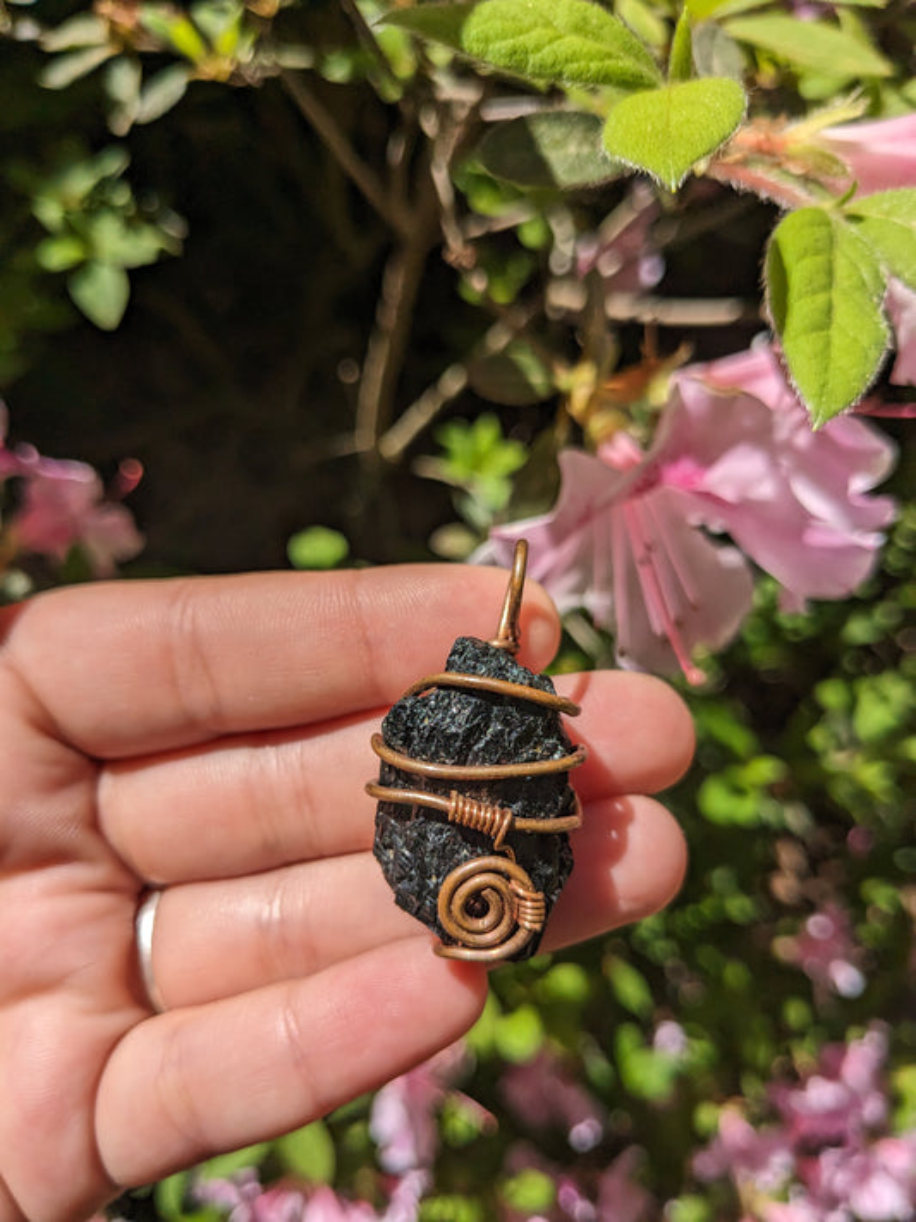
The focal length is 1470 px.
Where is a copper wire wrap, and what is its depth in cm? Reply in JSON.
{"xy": [487, 880], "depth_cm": 17.7}
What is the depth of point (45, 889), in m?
0.208
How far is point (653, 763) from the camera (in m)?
0.203
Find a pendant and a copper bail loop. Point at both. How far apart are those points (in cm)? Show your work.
Pendant: at (480, 796), depth ~ 17.7 cm
Copper bail loop: at (512, 604), depth ~ 18.4 cm
Gap across the image ~ 2.4 cm
Depth gap = 18.4 - 17.7 = 0.7 cm
Total distance = sqrt(gap across the image**2 + depth gap**2) = sqrt(2.4**2 + 0.7**2) = 2.5 cm
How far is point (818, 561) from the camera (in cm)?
18.7
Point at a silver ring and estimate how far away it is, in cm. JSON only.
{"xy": [146, 947], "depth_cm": 21.8}
